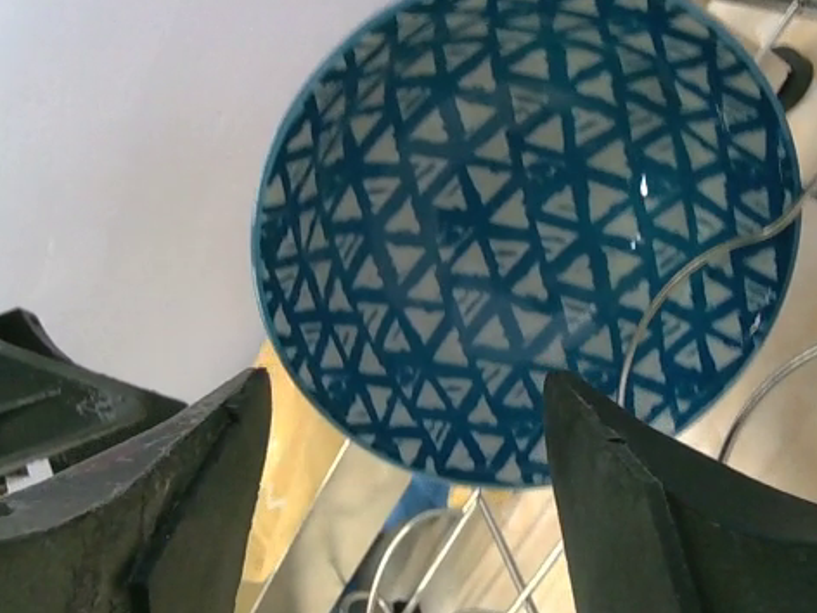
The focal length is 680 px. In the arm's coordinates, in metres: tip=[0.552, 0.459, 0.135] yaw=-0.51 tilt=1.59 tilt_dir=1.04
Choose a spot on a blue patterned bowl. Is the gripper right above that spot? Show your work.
Blue patterned bowl: at (492, 175)
Going straight down, the gripper lands at: (699, 490)
Offset right in the image ≈ 0.021 m (measured parallel to the ground, though from here the point appears left of the landing spot)
Offset up in the image ≈ 0.058 m
Image right, in the arm's axes = (cos(yaw), sin(yaw)) = (cos(-0.51), sin(-0.51)) = (0.873, -0.488)
Image up, in the arm's axes = (-sin(yaw), cos(yaw)) = (0.488, 0.873)
Move = offset right × image right + offset up × image up = 0.021 × (0.873, -0.488) + 0.058 × (0.488, 0.873) = (0.047, 0.040) m
Target = tip + move = (0.552, 0.459) + (0.047, 0.040) = (0.599, 0.499) m
Distance to move = √(0.047² + 0.040²) = 0.062 m
Lined up (within 0.02 m)? 0.062 ≥ 0.02, so no
